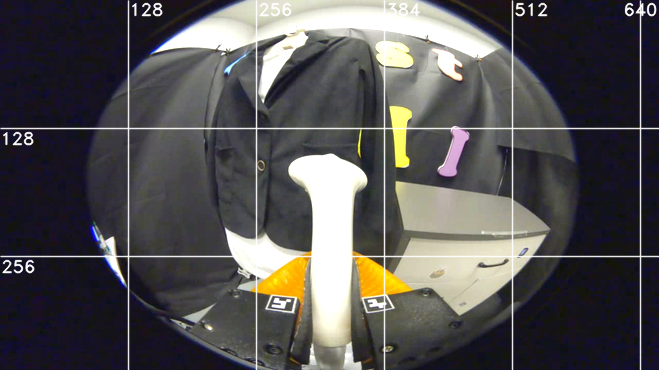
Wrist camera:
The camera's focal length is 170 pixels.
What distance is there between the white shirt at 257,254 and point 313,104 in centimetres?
41.7 centimetres.

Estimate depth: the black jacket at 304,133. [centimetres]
28.9 centimetres.

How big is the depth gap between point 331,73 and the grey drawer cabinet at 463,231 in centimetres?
5.3 centimetres.

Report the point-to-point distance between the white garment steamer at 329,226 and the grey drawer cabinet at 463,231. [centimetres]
24.6 centimetres.

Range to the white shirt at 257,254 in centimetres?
35.6 centimetres.

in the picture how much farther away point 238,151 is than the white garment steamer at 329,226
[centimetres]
19.8 centimetres.

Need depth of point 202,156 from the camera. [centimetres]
74.3 centimetres.

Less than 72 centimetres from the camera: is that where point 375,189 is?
Yes.

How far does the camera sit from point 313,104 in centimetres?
27.8 centimetres.

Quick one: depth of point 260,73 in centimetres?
27.9 centimetres.

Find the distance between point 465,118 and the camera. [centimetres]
55.6 centimetres.

